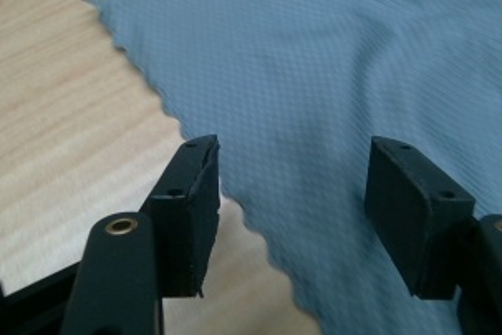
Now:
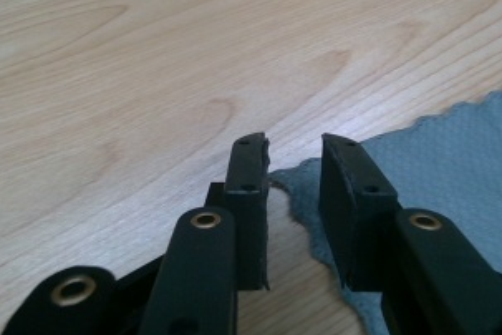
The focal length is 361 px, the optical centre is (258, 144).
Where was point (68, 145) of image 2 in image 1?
out of view
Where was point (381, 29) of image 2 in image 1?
out of view
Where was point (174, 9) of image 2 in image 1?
out of view
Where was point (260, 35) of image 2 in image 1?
out of view
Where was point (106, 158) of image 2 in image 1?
out of view
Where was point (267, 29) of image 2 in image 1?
out of view
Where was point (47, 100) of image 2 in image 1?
out of view
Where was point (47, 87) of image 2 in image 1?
out of view
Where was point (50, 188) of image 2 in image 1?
out of view
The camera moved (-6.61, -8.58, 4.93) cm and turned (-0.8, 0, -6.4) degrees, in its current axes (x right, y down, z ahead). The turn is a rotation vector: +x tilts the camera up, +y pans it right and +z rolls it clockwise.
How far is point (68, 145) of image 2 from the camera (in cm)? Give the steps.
Match in image 1: out of view, so can't triangulate
Depth ~ 11.8 cm
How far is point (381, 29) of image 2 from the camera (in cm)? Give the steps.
Match in image 1: out of view, so can't triangulate
Depth ~ 14.9 cm
